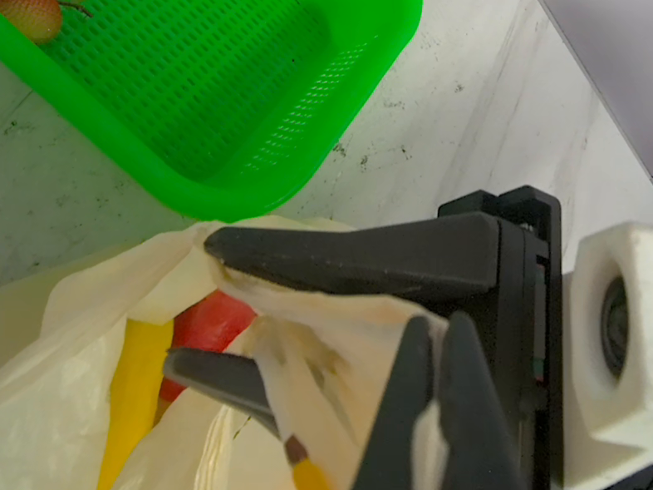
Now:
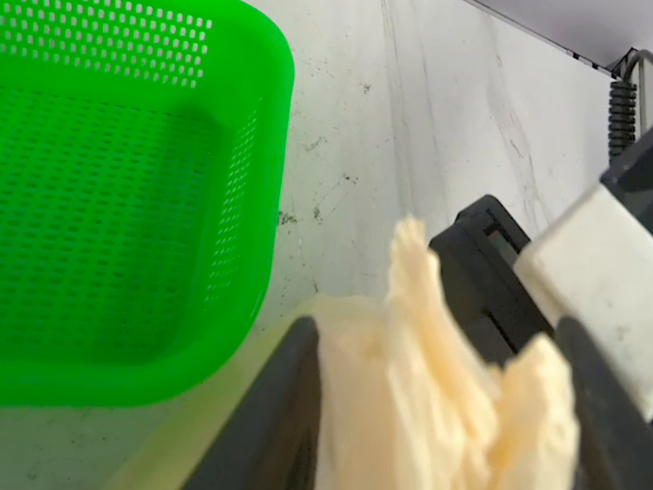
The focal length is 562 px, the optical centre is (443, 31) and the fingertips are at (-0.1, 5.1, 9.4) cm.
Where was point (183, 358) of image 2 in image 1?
[210, 194]
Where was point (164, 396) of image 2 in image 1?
[184, 211]
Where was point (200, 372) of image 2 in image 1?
[218, 214]
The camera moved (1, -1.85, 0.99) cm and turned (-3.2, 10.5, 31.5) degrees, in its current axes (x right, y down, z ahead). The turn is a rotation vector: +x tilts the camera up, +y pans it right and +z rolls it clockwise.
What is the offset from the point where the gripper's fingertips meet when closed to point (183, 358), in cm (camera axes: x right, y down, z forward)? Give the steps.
Match in image 1: (210, 194)
Lens distortion: small, but non-square pixels can throw off triangulation
Depth ~ 29.4 cm
Right of the camera ~ -13.6 cm
Down from the camera ~ 16.0 cm
From the fingertips = (right, down, depth) - fingertips = (-13.6, 16.0, 29.4) - (-0.1, 5.1, 9.4) = (-13.5, 10.9, 20.0) cm
Between the fingers? no
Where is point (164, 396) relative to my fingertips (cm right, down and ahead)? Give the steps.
Match in image 1: (184, 211)
Lens distortion: small, but non-square pixels can throw off triangulation
Depth ~ 28.1 cm
Right of the camera ~ -13.9 cm
Down from the camera ~ 17.1 cm
From the fingertips = (right, down, depth) - fingertips = (-13.9, 17.1, 28.1) - (-0.1, 5.1, 9.4) = (-13.8, 12.0, 18.7) cm
Between the fingers? no
